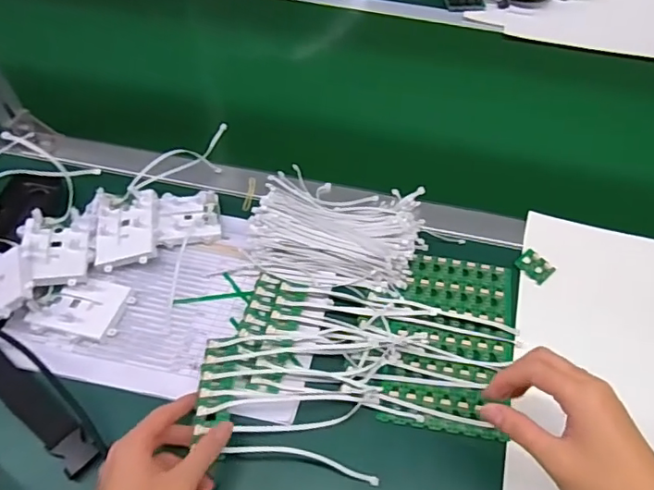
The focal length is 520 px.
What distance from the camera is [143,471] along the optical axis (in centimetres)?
39.6

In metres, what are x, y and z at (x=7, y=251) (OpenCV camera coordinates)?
(-0.302, 0.005, 0.542)

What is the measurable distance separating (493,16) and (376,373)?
2.182ft

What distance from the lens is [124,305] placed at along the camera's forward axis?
1.805ft

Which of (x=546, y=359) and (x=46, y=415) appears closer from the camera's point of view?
(x=546, y=359)

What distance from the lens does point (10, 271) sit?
539 mm

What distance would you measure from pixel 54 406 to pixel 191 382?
111mm

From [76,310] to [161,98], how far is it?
701 millimetres

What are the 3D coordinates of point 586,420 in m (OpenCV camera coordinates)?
(0.169, 0.114, 0.327)

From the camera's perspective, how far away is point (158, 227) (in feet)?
1.93

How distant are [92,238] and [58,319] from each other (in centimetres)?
8.9

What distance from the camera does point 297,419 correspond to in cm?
48.3

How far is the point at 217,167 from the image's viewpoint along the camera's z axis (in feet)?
2.10

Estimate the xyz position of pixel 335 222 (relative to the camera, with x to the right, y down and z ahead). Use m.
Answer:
(0.012, -0.025, 0.571)

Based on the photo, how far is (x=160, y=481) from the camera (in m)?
0.40

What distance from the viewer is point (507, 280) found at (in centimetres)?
54.7

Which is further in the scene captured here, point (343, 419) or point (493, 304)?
point (493, 304)

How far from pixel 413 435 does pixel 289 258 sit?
0.714 feet

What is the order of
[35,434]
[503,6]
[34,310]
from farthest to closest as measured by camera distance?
[503,6] > [34,310] > [35,434]

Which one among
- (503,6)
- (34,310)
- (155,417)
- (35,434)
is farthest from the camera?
(503,6)

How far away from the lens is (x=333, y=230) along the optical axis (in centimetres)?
56.9

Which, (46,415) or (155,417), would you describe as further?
(46,415)

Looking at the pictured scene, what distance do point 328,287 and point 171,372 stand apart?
16.7cm
